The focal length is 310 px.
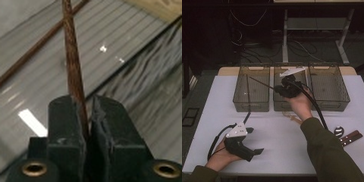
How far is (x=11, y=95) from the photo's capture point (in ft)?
0.863

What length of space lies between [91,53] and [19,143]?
114 mm

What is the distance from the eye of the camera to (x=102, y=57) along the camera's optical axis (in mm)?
296

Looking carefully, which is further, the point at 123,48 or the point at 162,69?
the point at 123,48

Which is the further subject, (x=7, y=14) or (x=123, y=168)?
(x=7, y=14)

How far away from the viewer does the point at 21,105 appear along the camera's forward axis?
0.257 m

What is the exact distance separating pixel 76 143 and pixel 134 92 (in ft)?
0.518

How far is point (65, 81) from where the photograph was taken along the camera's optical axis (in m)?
0.275

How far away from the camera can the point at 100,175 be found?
0.080m

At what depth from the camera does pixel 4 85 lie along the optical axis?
0.270m

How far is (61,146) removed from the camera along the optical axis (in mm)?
73

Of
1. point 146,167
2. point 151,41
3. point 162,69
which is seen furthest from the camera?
point 162,69

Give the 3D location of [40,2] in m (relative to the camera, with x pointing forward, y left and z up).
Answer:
(0.328, 0.055, 0.096)

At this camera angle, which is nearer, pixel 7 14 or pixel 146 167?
pixel 146 167

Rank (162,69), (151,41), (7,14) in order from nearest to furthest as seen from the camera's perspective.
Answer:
(151,41) → (162,69) → (7,14)

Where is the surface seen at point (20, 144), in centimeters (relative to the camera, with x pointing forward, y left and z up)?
(23.5, 5.5, -4.2)

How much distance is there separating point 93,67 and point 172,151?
102 millimetres

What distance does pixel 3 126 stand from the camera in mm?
245

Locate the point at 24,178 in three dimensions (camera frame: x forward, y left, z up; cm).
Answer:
(6.4, 1.4, -1.9)

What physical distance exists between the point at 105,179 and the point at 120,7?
28.9cm

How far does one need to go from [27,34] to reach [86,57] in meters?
0.068

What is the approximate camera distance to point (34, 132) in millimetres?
242

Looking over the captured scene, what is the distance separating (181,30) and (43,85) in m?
0.121
